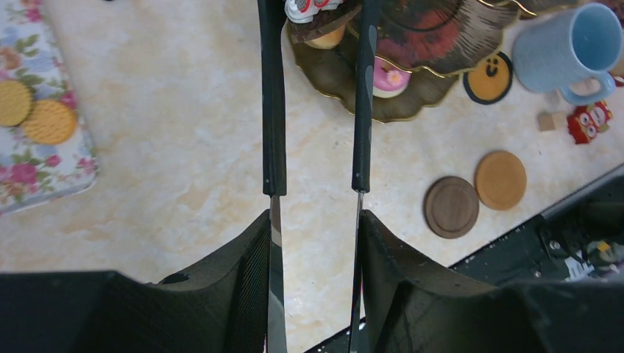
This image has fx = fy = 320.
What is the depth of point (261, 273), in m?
0.11
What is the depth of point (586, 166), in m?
0.52
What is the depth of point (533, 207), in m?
0.49
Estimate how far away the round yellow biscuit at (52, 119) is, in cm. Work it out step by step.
Actual span ≈ 4.8 cm
Edges: (38, 143), (63, 103)
Span in the image = sqrt((63 - 38)^2 + (143 - 103)^2) = 47 px
Distance from the camera = focal length * actual span / span in the image = 320 * 4.8 / 47 = 32.7 cm
